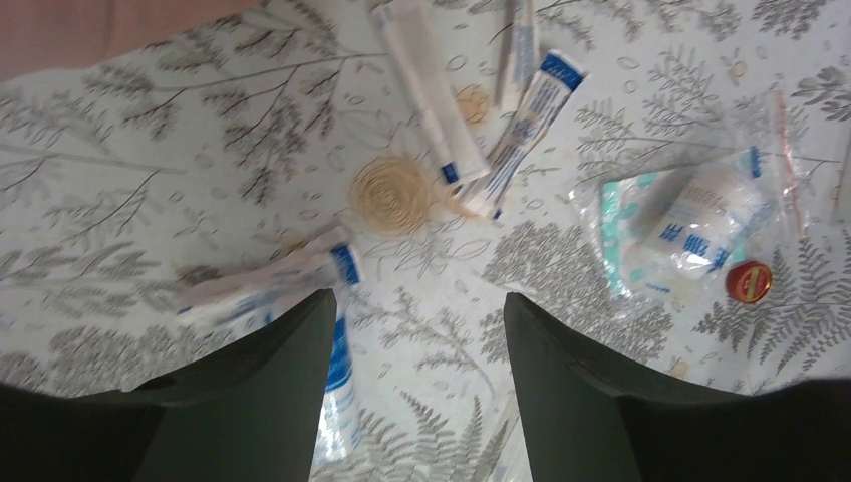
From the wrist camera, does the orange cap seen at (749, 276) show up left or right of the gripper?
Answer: right
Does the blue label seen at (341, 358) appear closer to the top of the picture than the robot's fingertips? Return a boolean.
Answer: false
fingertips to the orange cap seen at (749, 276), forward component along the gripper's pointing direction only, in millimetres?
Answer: 67 millimetres
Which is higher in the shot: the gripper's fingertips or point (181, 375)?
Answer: the gripper's fingertips
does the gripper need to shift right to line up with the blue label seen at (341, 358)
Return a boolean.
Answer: false
